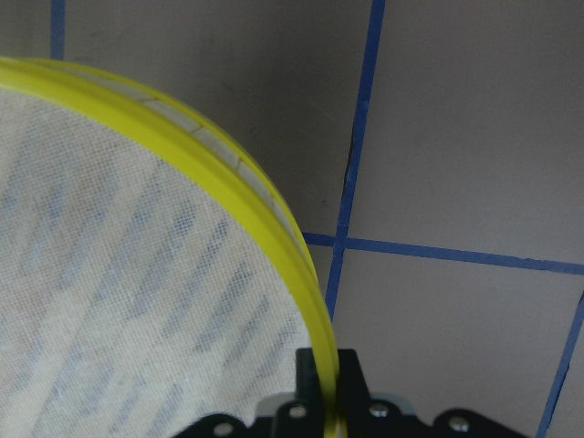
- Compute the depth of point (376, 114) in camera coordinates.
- 0.338 m
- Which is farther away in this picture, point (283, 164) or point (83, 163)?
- point (283, 164)
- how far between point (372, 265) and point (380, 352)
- 0.086 m
